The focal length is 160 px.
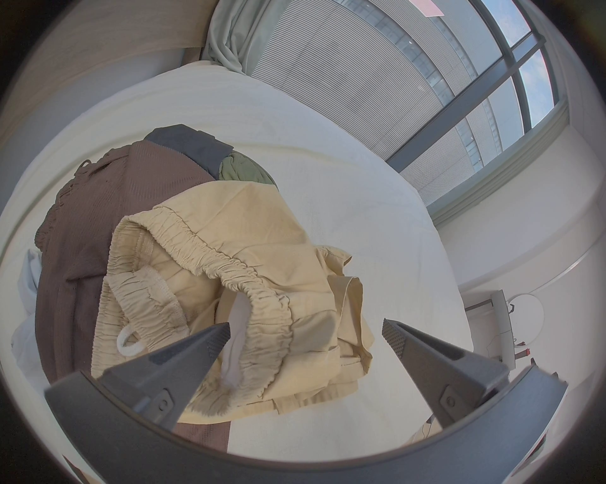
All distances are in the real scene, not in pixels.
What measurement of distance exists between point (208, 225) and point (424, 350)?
0.573 ft

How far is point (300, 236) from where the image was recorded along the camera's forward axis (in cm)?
16.4

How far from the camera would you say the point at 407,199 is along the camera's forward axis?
2.921ft

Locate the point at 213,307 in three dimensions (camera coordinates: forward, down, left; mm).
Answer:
(126, 57, 78)

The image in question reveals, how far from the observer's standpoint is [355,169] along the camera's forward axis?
60.7 cm

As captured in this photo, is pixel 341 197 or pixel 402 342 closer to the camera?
pixel 402 342

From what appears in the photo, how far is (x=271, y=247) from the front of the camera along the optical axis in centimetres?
14.6

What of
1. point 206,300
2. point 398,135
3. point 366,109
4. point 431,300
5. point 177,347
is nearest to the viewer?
point 177,347

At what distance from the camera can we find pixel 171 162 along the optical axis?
0.16 meters

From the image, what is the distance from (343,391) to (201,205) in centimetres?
27.5

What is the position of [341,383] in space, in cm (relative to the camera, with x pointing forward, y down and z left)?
(16.8, 18.2, -5.0)

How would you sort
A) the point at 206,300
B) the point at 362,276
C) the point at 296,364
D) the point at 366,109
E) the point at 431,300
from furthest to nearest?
1. the point at 366,109
2. the point at 431,300
3. the point at 362,276
4. the point at 206,300
5. the point at 296,364

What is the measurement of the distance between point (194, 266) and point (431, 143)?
1588 mm

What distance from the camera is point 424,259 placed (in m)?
0.60

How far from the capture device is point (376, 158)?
0.99m

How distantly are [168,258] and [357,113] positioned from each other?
4.425 ft

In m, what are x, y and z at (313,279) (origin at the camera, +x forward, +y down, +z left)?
(0.141, 0.032, -0.009)

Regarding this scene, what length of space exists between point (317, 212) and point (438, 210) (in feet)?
5.77

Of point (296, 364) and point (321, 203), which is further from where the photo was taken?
point (321, 203)

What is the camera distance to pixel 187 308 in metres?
0.11

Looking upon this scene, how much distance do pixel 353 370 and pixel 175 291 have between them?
229 mm

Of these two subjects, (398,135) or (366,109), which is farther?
(398,135)

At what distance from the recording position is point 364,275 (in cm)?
33.3
